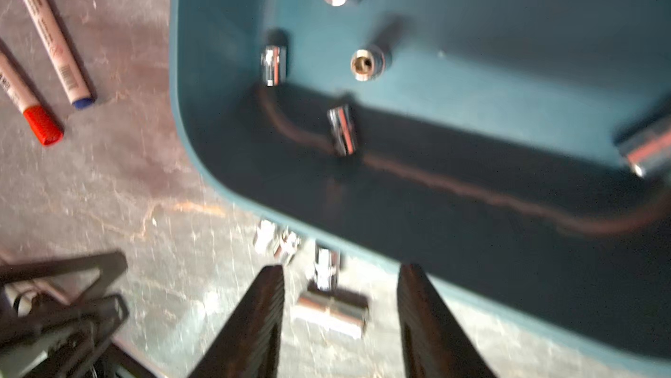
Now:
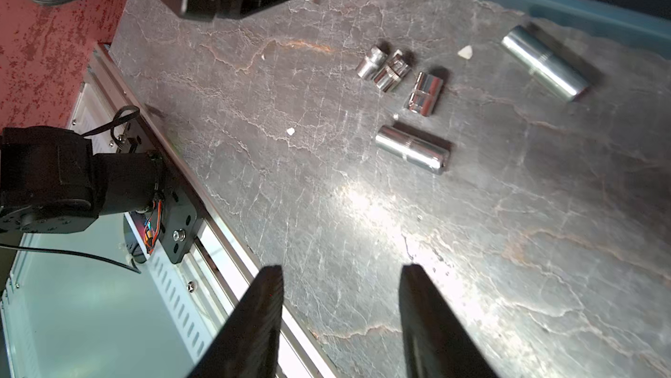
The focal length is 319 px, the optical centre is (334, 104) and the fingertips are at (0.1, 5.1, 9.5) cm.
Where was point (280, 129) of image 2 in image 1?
[202, 295]
